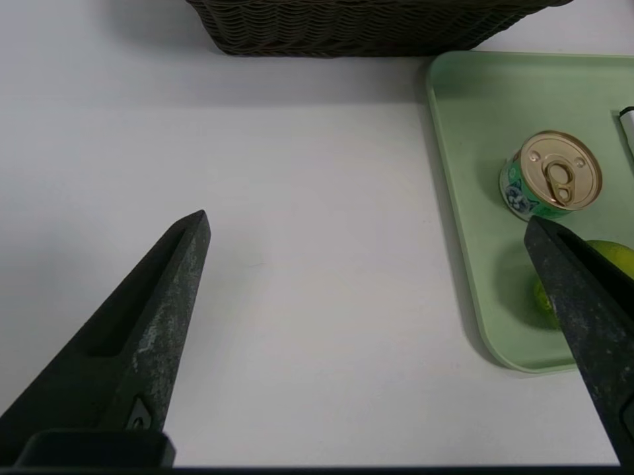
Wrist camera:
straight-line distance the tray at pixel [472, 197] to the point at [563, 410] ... 0.163 meters.
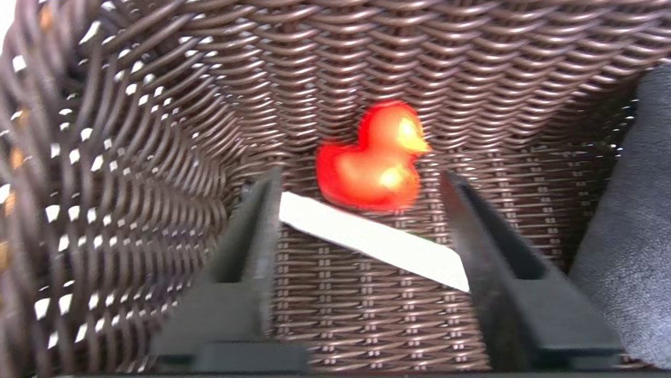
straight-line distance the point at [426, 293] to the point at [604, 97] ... 0.127 meters.
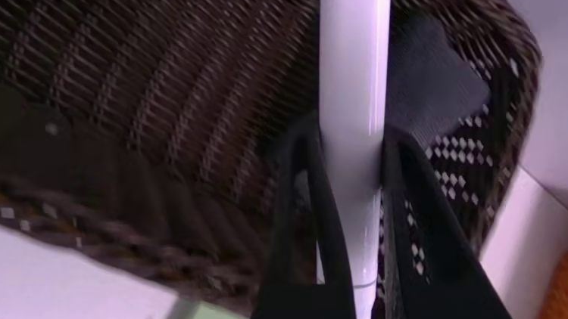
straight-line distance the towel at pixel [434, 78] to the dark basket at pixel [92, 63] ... 0.177 meters.
